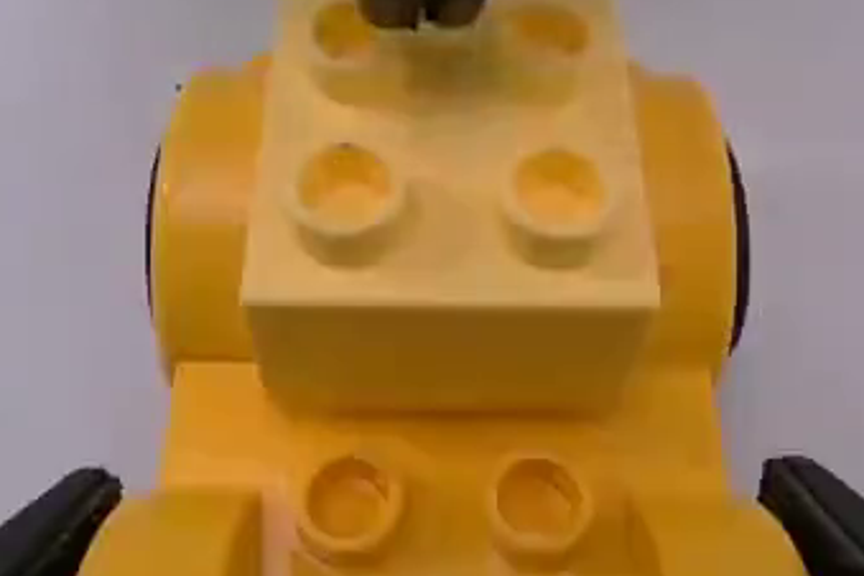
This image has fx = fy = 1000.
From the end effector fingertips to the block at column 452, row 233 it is 1.3 inches.
